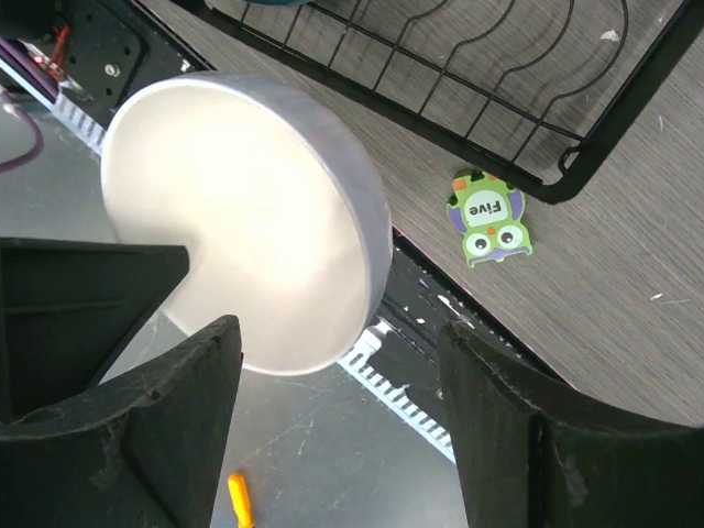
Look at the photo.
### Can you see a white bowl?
Yes.

